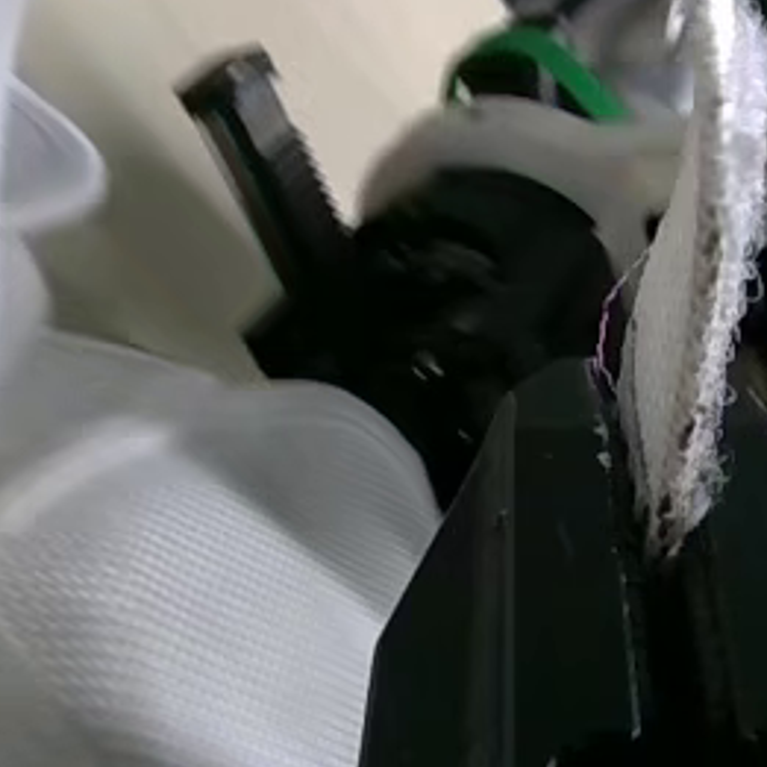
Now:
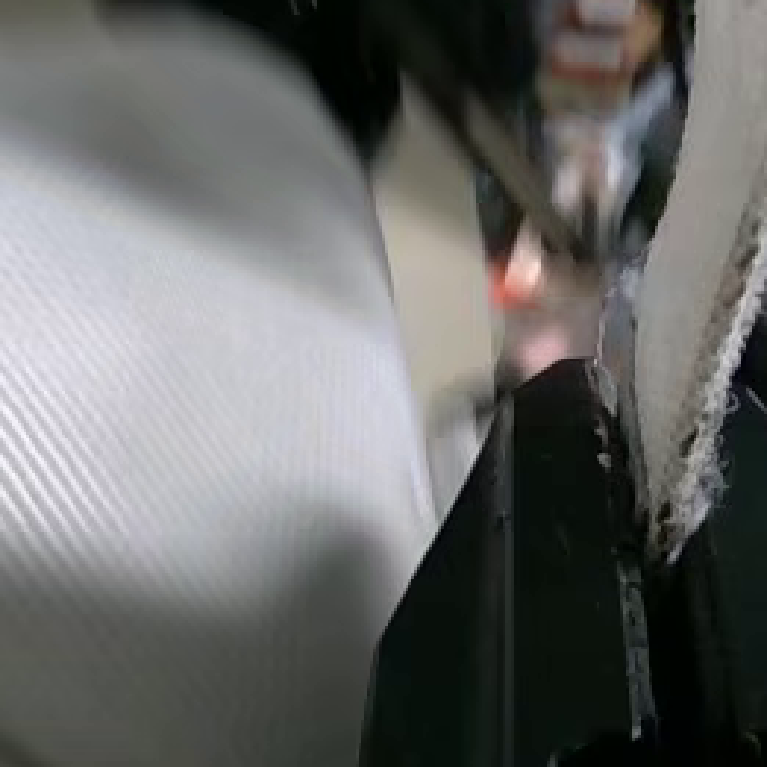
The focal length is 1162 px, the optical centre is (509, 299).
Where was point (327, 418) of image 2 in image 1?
hidden
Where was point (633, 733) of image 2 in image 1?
on the gripper
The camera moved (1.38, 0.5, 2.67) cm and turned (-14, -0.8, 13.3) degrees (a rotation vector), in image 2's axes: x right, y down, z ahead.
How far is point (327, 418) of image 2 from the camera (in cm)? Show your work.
Match in image 1: hidden, so can't triangulate
Estimated depth ~ 10.5 cm
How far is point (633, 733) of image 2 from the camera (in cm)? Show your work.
Match in image 1: it moves with the camera, so can't triangulate
Estimated depth ~ 5.7 cm
